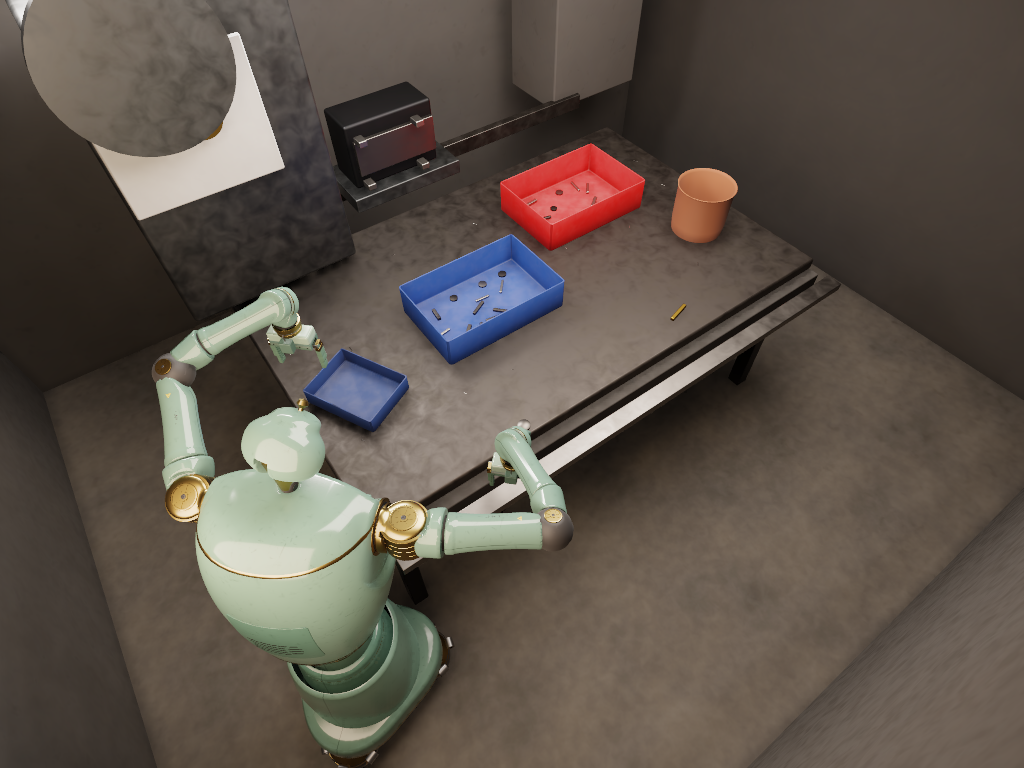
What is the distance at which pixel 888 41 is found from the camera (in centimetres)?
259.6

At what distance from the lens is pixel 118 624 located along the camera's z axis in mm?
2264

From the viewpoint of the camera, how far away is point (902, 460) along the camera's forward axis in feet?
8.688

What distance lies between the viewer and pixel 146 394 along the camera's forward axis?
2924 millimetres

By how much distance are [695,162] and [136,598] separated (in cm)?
366.4

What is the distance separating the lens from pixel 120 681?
2.067m

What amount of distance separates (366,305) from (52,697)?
56.90 inches

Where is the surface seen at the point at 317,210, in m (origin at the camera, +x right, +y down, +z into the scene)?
(-0.672, -0.599, 2.114)

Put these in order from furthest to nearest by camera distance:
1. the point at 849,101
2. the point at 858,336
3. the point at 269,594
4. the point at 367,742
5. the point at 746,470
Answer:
the point at 858,336, the point at 849,101, the point at 746,470, the point at 367,742, the point at 269,594

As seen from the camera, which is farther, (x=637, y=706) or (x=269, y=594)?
(x=637, y=706)

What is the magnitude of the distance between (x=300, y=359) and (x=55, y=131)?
135.2 centimetres

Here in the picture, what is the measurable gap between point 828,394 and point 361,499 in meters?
2.415

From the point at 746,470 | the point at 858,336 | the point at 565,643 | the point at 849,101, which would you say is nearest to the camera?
the point at 565,643

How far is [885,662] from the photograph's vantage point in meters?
1.643

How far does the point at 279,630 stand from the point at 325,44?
97.43 inches

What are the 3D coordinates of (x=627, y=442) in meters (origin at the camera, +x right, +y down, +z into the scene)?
(0.514, 0.260, 2.723)

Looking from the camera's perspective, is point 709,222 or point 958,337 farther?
point 958,337

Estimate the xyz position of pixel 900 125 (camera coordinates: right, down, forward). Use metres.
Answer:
(1.721, -1.145, 2.713)

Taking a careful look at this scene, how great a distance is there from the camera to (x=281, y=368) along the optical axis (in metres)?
2.035

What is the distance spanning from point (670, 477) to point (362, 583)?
5.492 ft

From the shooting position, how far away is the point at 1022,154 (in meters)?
2.398

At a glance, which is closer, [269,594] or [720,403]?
[269,594]

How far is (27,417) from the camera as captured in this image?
2571mm
